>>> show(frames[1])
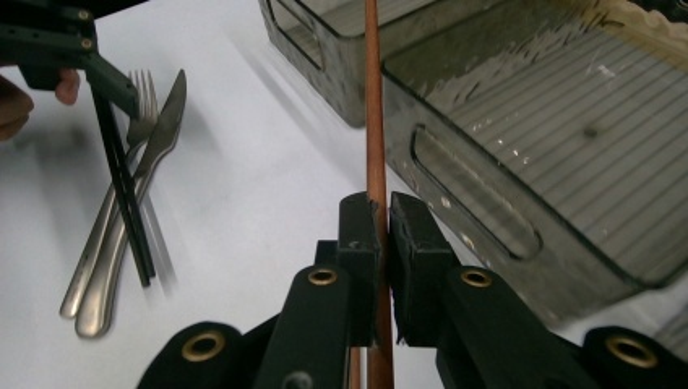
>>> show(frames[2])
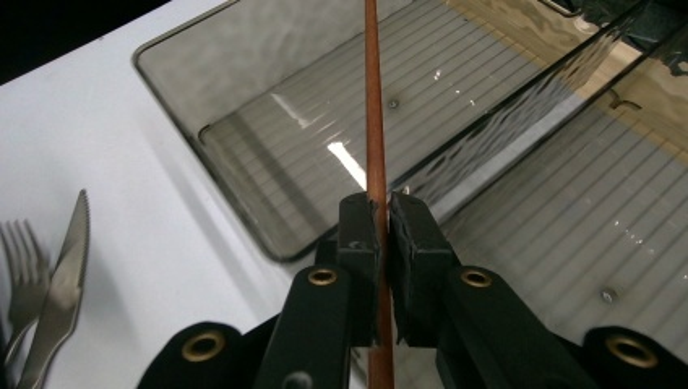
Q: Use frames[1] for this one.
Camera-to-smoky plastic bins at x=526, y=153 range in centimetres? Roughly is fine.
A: 24
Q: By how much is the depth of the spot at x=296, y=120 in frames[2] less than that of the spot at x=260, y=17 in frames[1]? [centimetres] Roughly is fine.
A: 10
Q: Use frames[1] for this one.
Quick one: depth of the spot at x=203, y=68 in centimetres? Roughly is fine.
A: 32
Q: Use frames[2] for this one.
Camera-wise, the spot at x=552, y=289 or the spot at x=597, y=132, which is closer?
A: spot at x=552, y=289
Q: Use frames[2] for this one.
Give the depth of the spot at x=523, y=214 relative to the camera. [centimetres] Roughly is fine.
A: 22
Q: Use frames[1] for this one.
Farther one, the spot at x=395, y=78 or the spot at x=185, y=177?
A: spot at x=185, y=177
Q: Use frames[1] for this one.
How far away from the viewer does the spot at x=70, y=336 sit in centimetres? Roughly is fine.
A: 20
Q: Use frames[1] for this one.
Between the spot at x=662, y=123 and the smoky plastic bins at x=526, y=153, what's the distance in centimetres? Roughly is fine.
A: 10
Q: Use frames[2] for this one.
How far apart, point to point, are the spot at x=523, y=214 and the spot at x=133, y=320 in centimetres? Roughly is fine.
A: 24
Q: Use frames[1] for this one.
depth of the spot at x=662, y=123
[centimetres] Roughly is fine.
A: 24
